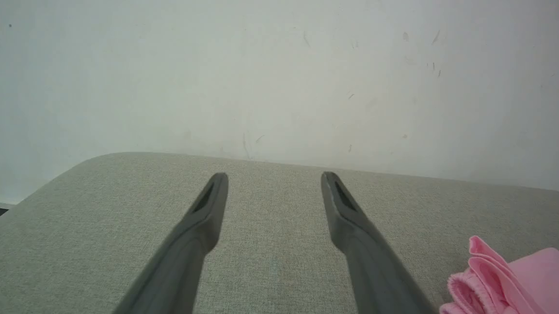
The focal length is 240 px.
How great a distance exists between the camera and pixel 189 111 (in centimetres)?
56.6

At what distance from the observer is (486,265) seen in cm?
19.7

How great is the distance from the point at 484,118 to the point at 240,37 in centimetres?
59.0

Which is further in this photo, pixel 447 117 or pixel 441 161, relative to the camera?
pixel 441 161

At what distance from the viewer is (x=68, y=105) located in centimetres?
57.3

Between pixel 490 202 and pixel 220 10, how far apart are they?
60.6cm

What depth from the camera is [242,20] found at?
18.44 inches

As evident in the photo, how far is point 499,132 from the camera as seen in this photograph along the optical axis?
0.556 m

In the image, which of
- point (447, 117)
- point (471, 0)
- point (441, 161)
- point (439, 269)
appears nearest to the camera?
point (439, 269)

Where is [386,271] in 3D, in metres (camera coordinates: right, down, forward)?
(0.027, 0.029, 0.061)

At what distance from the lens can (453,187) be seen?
42.8cm

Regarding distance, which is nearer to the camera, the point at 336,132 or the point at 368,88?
the point at 368,88

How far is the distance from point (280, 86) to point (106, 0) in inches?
15.51

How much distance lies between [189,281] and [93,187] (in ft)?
1.259

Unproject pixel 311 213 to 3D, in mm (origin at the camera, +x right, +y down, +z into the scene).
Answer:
(42, 74, 320)

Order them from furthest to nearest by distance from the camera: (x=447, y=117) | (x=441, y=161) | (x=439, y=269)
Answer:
(x=441, y=161) > (x=447, y=117) > (x=439, y=269)

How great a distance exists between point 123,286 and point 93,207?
146mm

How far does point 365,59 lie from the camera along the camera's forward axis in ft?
1.611

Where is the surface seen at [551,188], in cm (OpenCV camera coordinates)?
(76.6, 9.2, 62.7)

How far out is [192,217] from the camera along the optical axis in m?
0.082

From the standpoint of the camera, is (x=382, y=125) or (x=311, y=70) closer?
(x=311, y=70)

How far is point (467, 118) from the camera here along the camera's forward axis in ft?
1.780

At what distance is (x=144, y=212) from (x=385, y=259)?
316mm
